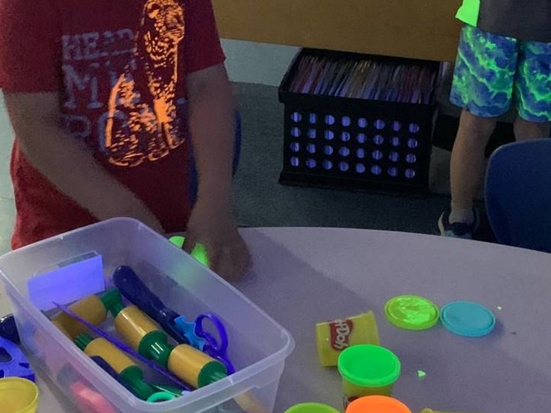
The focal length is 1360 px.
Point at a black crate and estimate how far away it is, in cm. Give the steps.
Position in the image: (356, 135)
Opposite edges: (285, 126), (429, 142)
Span in the image = √((429 - 285)² + (142 - 126)²) = 145 px
True span ≈ 29.0 cm
Depth = focal length · true span / span in the image = 1360 · 29.0 / 145 = 272.0 cm
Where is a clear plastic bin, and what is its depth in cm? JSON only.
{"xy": [182, 294], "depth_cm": 137.2}
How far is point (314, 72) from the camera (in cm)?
277.6
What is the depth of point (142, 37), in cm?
158.5
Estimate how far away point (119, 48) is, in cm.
157.6
